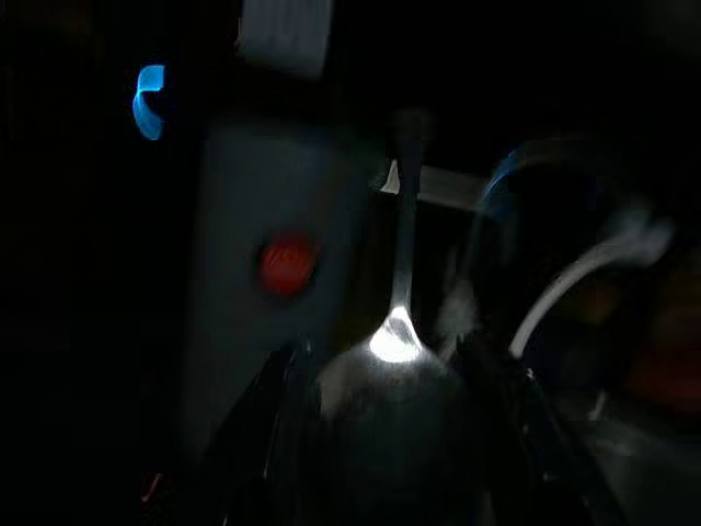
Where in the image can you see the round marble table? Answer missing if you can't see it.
missing
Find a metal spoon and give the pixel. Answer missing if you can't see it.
x=400, y=330
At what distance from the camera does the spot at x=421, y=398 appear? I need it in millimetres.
approx. 97 mm
